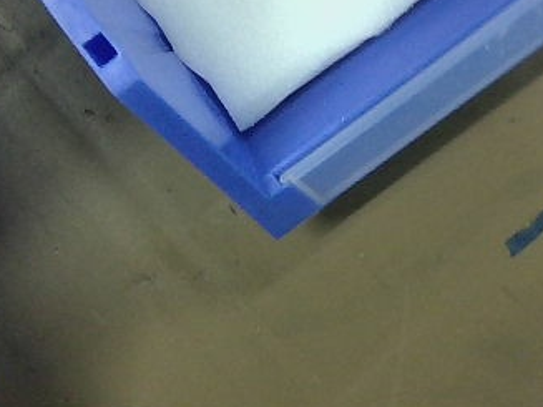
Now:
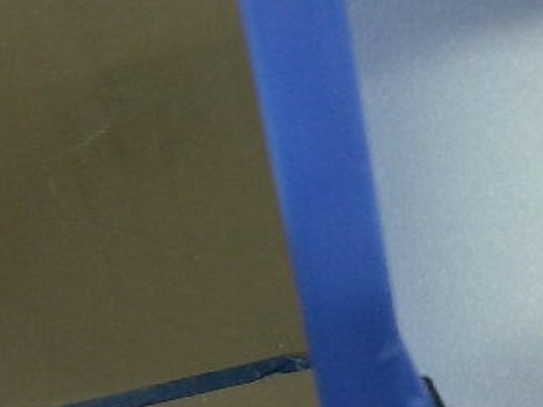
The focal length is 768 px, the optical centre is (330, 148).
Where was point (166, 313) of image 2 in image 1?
out of view
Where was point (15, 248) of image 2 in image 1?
out of view
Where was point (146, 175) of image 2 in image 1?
out of view
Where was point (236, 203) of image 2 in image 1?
out of view
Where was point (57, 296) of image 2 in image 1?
out of view
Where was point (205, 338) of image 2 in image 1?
out of view
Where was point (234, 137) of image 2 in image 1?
out of view
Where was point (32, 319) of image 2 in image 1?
out of view
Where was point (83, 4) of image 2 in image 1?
out of view
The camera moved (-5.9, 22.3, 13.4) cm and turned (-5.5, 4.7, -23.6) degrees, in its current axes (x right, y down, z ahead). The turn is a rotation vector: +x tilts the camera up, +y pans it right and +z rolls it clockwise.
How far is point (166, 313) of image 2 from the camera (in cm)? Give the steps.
Same point in image 1: out of view, so can't triangulate
Depth ≈ 35.7 cm
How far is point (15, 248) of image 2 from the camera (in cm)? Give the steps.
Same point in image 1: out of view, so can't triangulate
Depth ≈ 34.5 cm
